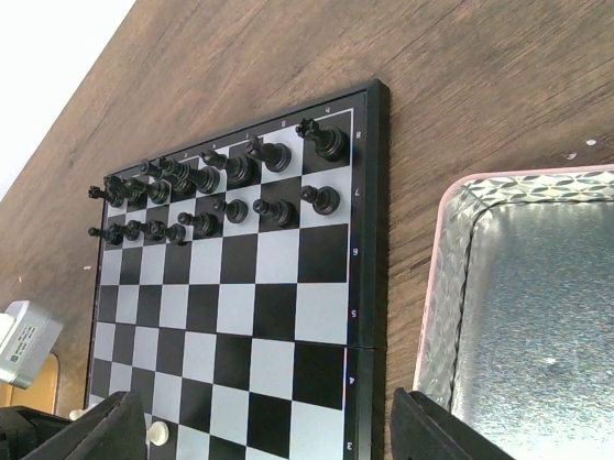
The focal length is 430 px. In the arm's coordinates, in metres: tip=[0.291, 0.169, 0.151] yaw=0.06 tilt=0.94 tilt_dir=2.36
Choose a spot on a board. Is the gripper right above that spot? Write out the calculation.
Board: pixel (245, 330)
Going straight down, the gripper lands at: (465, 386)
Error right in the picture ~ -0.121 m
Error up in the picture ~ 0.028 m
Picture right, in the arm's axes = (cos(yaw), sin(yaw)) = (cos(0.06), sin(0.06)) = (0.998, 0.060)
Picture up, in the arm's axes = (-sin(yaw), cos(yaw)) = (-0.060, 0.998)
Move = error right * picture right + error up * picture up = -0.121 * (0.998, 0.060) + 0.028 * (-0.060, 0.998) = (-0.122, 0.021) m
Goal = tip + move = (0.291, 0.169) + (-0.122, 0.021) = (0.169, 0.190) m
Distance to move = sqrt((-0.122)**2 + 0.021**2) = 0.124 m
Lined up (within 0.02 m)? 0.124 >= 0.02, so no
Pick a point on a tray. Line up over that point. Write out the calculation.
Tray: pixel (517, 346)
Going straight down, the gripper lands at: (465, 386)
Error right in the picture ~ 0.023 m
Error up in the picture ~ 0.017 m
Picture right, in the arm's axes = (cos(yaw), sin(yaw)) = (cos(0.06), sin(0.06)) = (0.998, 0.060)
Picture up, in the arm's axes = (-sin(yaw), cos(yaw)) = (-0.060, 0.998)
Move = error right * picture right + error up * picture up = 0.023 * (0.998, 0.060) + 0.017 * (-0.060, 0.998) = (0.022, 0.018) m
Goal = tip + move = (0.291, 0.169) + (0.022, 0.018) = (0.313, 0.187) m
Distance to move = sqrt(0.022**2 + 0.018**2) = 0.028 m
Lined up to begin with (within 0.02 m)? 0.028 >= 0.02, so no
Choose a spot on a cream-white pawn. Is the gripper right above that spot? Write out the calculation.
Cream-white pawn: pixel (157, 434)
Going straight down, the gripper lands at: (465, 386)
Error right in the picture ~ -0.203 m
Error up in the picture ~ -0.042 m
Picture right, in the arm's axes = (cos(yaw), sin(yaw)) = (cos(0.06), sin(0.06)) = (0.998, 0.060)
Picture up, in the arm's axes = (-sin(yaw), cos(yaw)) = (-0.060, 0.998)
Move = error right * picture right + error up * picture up = -0.203 * (0.998, 0.060) + (-0.042) * (-0.060, 0.998) = (-0.200, -0.054) m
Goal = tip + move = (0.291, 0.169) + (-0.200, -0.054) = (0.091, 0.115) m
Distance to move = sqrt((-0.200)**2 + (-0.054)**2) = 0.207 m
Lined up (within 0.02 m)? 0.207 >= 0.02, so no
